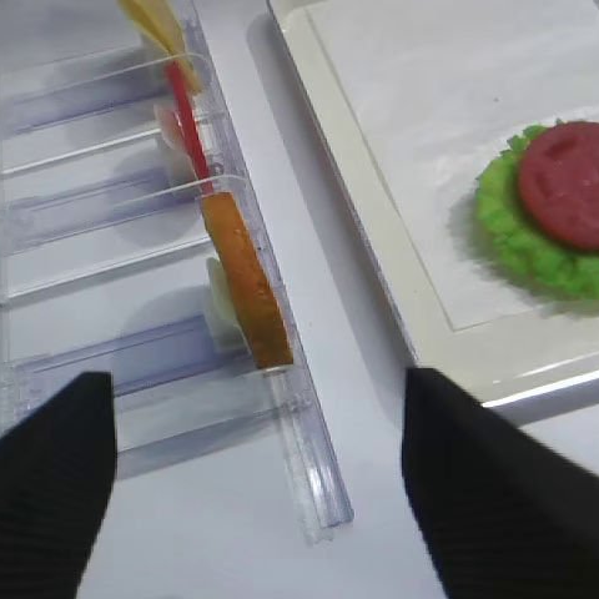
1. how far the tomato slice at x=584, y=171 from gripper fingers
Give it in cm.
31.2 cm
